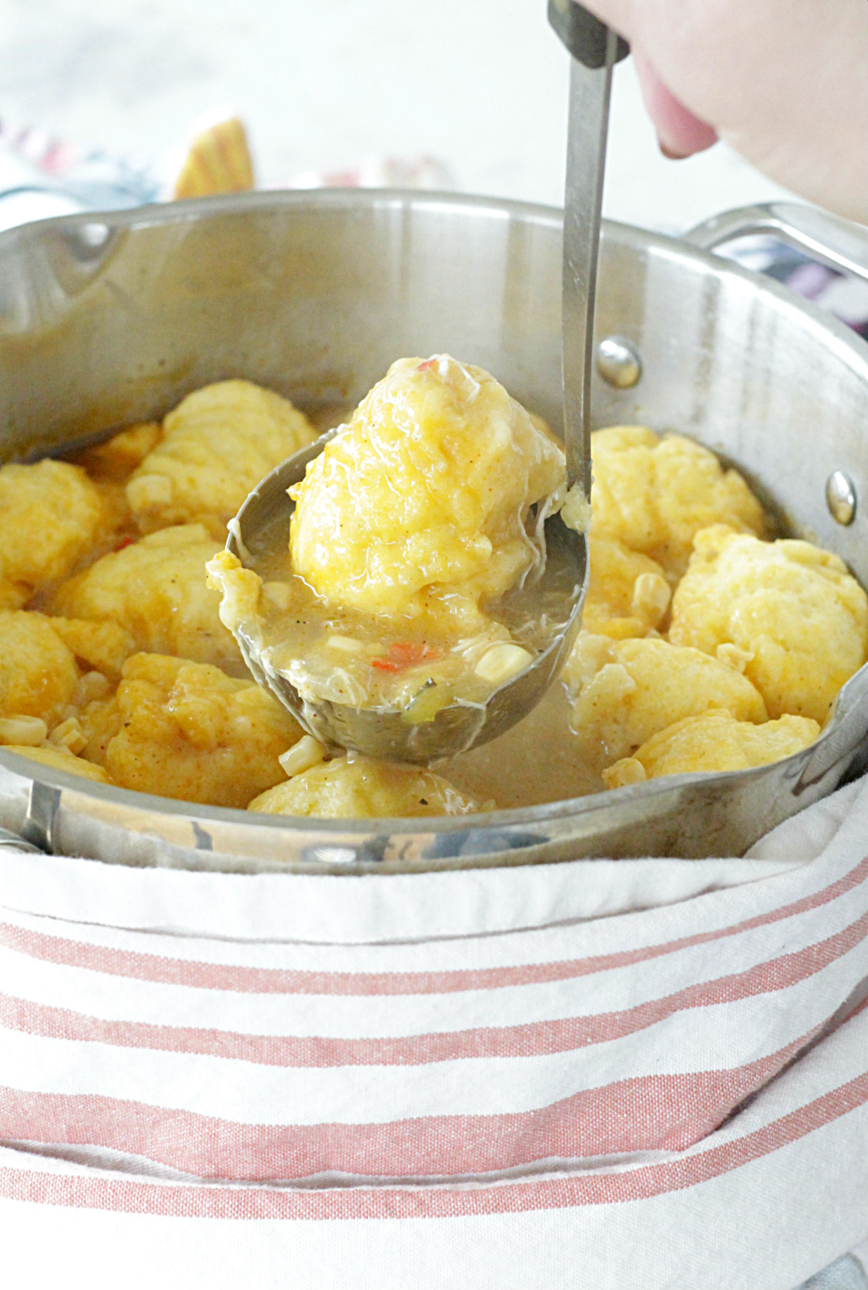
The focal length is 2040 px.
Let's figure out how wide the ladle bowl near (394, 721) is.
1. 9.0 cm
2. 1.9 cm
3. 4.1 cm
1. 9.0 cm
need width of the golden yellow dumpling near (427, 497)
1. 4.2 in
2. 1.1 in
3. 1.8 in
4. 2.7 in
4. 2.7 in
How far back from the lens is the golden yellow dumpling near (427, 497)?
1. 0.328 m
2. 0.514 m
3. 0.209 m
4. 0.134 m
2. 0.514 m
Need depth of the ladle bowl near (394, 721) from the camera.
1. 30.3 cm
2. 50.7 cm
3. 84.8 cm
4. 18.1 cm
2. 50.7 cm
